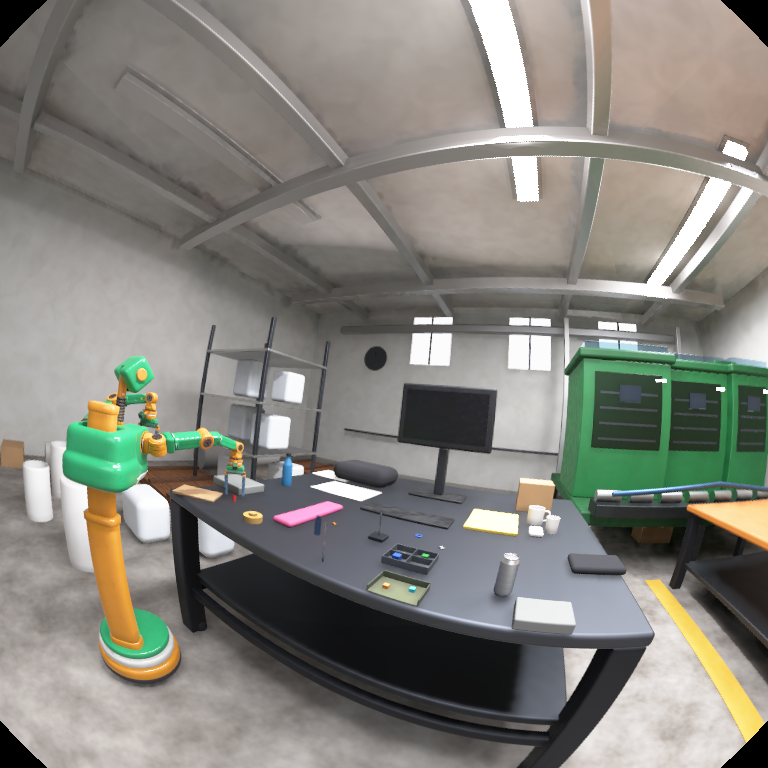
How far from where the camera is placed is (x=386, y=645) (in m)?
0.924

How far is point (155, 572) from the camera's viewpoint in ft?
4.755

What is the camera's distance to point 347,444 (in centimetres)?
742.4

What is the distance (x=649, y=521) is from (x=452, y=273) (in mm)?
4767

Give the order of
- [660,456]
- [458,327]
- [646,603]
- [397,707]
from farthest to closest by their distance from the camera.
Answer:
[458,327] → [660,456] → [646,603] → [397,707]

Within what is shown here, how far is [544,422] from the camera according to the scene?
18.353 ft

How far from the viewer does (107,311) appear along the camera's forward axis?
331.6cm

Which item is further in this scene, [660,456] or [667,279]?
[667,279]

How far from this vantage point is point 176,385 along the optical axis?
4.656 metres

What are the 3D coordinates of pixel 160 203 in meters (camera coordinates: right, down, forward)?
(-3.346, -2.702, 3.184)

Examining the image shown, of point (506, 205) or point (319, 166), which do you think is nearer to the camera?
point (319, 166)

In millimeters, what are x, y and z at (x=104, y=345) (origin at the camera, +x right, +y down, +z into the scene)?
(-4315, -594, 3338)

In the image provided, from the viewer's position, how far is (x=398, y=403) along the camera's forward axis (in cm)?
701.4

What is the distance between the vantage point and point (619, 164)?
1.853m

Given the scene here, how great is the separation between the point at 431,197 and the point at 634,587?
4.623m

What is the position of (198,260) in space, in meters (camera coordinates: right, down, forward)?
(-3.512, -2.338, 4.771)

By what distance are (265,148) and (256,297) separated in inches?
162.86

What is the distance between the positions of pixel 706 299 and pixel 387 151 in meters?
5.531

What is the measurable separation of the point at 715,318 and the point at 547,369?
413.9cm

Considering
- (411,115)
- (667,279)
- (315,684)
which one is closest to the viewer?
(315,684)

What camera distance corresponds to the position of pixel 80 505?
113.2 centimetres

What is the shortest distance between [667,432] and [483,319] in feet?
14.930
